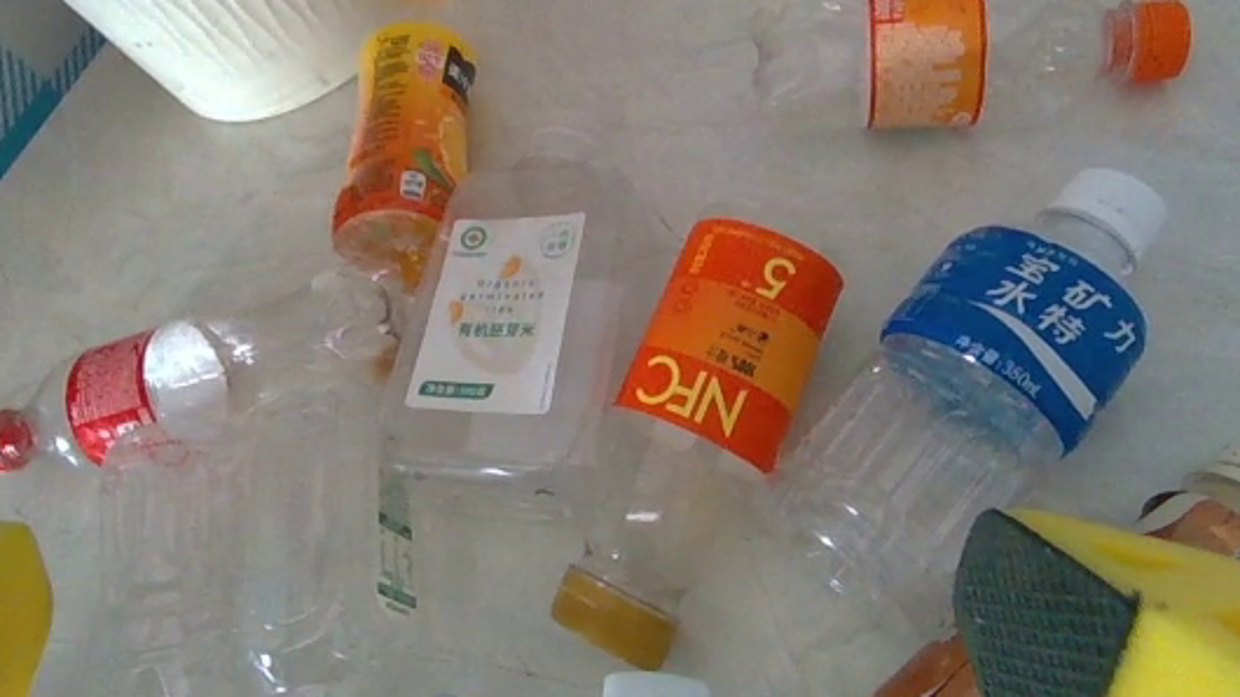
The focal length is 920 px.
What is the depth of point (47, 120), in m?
0.697
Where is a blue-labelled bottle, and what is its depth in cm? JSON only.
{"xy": [1009, 344], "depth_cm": 26.5}
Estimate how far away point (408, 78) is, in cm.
45.4
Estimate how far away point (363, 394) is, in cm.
38.2
